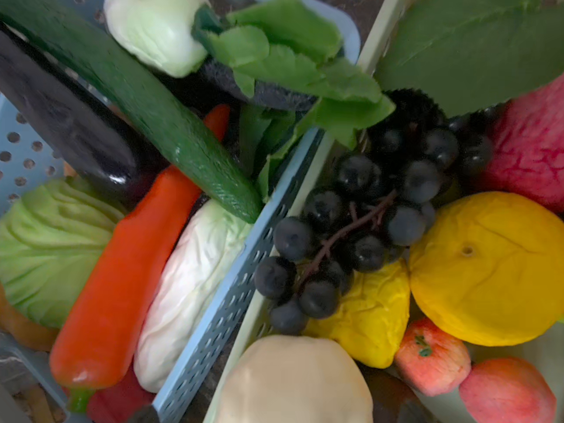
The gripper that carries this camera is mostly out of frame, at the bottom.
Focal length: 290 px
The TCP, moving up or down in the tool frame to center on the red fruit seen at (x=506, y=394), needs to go 3.9 cm down.
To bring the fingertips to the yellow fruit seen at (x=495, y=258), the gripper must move 9.3 cm right, 2.9 cm up and 4.7 cm forward.
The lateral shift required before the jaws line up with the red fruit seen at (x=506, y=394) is 11.5 cm right.
